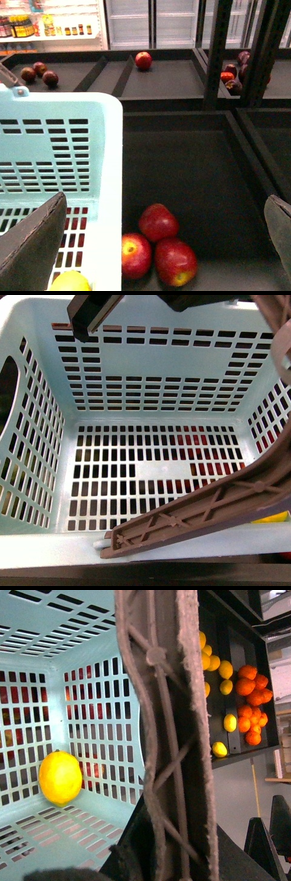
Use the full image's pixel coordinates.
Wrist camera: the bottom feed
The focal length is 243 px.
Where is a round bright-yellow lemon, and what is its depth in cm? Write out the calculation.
Location: (60, 776)
Edge pixels: (43, 760), (77, 795)
Apparent size = √((77 - 43)² + (795 - 760)²) = 49 px
Physical size ≈ 5.9 cm
Distance from the camera = focal length × physical size / apparent size = 243 × 5.9 / 49 = 29.3 cm
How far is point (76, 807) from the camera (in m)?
0.302
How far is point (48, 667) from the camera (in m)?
0.312
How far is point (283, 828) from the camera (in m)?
0.280
